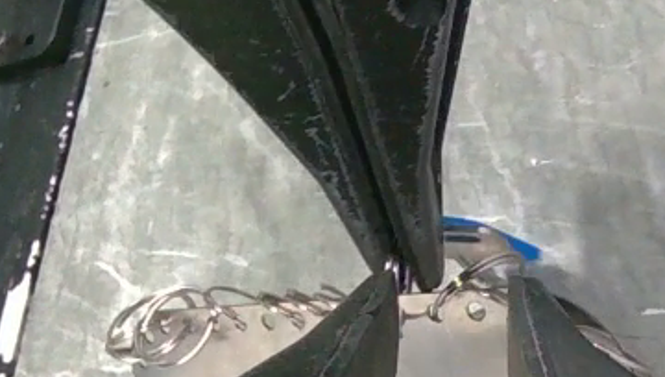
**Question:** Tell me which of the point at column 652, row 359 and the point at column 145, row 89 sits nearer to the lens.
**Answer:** The point at column 652, row 359.

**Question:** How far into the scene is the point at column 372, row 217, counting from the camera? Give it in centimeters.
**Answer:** 14.8 cm.

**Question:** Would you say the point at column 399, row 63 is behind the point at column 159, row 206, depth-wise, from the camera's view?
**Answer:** No.

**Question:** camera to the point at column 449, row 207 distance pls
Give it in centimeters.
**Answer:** 24.5 cm.

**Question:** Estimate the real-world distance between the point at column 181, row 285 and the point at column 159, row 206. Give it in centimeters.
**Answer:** 3.7 cm.

